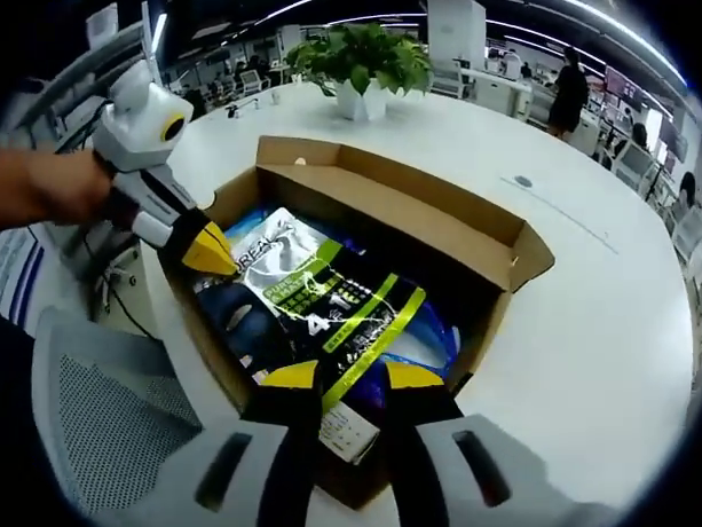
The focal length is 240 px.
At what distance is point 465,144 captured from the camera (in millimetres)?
466

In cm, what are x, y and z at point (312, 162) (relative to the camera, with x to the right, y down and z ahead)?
(-5.8, -15.1, 33.5)

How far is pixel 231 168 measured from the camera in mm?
470

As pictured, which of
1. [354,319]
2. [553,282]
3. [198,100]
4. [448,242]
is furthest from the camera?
[198,100]

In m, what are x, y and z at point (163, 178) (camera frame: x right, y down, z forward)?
(-0.170, -0.076, 0.159)

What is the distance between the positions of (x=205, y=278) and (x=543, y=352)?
332mm

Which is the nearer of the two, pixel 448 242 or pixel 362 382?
pixel 362 382

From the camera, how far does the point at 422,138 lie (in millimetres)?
492

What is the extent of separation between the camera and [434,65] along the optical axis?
89.29 inches

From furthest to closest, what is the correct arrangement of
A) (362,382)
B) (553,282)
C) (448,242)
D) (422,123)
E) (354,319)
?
(422,123) → (553,282) → (448,242) → (354,319) → (362,382)

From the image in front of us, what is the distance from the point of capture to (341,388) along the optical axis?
0.13m

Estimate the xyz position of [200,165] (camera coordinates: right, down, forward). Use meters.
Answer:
(-0.407, -0.263, 0.523)

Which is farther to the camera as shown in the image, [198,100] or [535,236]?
[198,100]

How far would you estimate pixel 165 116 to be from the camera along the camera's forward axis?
11.3 cm

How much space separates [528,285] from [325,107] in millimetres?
826

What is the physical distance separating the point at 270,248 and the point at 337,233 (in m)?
0.06

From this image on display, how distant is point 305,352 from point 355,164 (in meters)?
0.30

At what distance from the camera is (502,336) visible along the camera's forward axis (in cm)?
19.7

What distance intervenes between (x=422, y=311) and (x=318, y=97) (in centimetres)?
103.6

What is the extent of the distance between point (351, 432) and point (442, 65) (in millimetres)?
3605

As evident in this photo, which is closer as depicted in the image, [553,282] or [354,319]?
[354,319]

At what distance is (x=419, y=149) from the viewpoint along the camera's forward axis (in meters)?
0.45

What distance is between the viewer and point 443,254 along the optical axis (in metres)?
0.16
